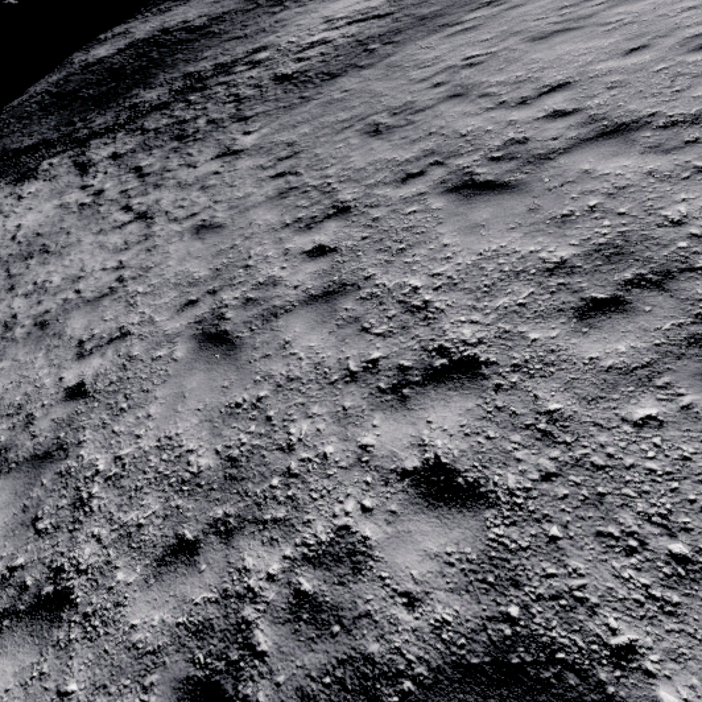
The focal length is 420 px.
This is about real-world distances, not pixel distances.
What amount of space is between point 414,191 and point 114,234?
30.3 ft

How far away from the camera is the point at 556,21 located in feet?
28.5

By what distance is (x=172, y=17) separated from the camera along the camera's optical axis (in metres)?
37.3

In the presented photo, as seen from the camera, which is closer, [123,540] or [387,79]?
[123,540]

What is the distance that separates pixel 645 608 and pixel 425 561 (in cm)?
122

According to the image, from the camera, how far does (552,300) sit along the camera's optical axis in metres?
3.71

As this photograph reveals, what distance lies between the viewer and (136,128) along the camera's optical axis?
20.8 metres

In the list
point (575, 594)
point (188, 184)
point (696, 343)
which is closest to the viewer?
point (575, 594)

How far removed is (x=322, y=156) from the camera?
9.01 metres

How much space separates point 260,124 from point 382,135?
265 inches

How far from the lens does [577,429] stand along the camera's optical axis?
2.89 metres

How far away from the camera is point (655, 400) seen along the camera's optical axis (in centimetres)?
277

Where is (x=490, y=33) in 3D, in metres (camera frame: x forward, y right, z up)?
(10.11, 3.56, 8.09)

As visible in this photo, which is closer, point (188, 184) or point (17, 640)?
point (17, 640)

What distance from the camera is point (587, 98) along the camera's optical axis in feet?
19.2

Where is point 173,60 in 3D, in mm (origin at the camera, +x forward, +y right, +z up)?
(28099, -11782, 19516)

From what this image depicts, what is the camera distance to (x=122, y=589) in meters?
3.79

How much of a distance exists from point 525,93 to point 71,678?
30.3ft

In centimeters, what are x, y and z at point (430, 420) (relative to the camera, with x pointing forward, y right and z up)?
(347, 67, -56)

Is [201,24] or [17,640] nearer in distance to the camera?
[17,640]

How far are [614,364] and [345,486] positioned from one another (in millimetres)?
2277

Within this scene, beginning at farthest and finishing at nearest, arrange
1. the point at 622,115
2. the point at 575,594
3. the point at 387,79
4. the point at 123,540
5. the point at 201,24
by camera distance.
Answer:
the point at 201,24 → the point at 387,79 → the point at 622,115 → the point at 123,540 → the point at 575,594

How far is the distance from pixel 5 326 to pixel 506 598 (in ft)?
38.5
